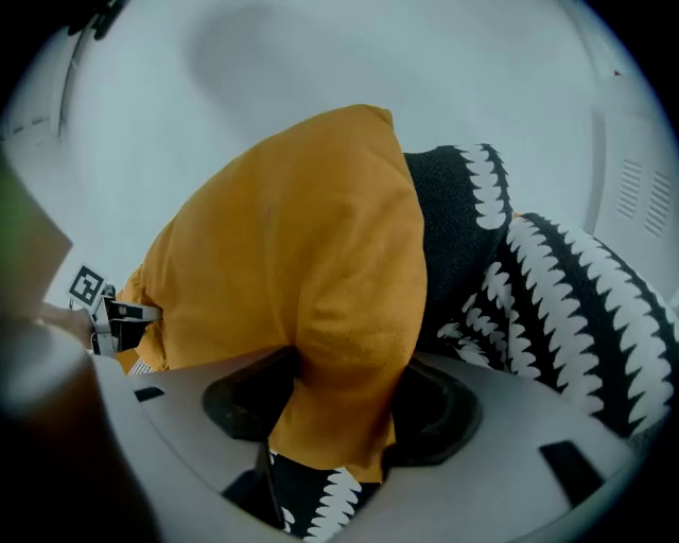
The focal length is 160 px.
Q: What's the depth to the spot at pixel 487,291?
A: 16.4 cm.
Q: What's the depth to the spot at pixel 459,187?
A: 14.9 cm.
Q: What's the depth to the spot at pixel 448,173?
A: 15.0 cm.
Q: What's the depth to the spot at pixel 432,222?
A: 17.3 cm.
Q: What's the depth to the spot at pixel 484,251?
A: 16.0 cm.
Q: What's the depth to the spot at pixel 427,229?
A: 17.8 cm.
